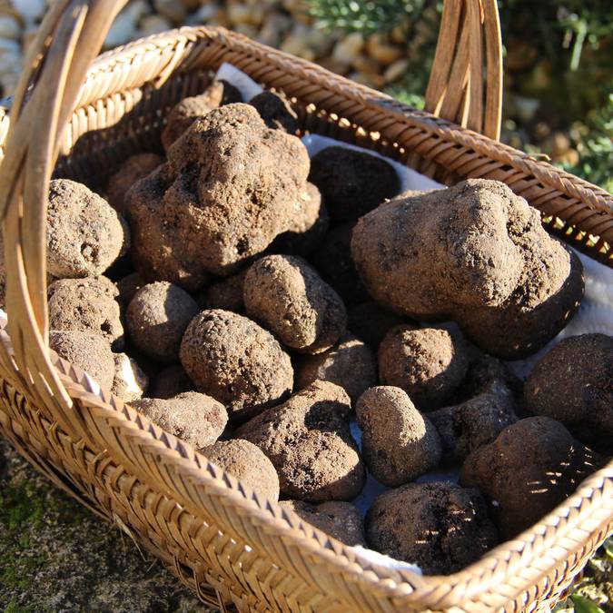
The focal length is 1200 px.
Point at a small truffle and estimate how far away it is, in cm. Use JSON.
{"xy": [527, 471], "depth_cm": 46.3}
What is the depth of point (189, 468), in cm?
41.4
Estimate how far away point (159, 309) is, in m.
0.524
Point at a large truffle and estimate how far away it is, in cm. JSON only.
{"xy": [471, 264], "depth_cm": 50.2}
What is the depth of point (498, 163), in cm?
56.2
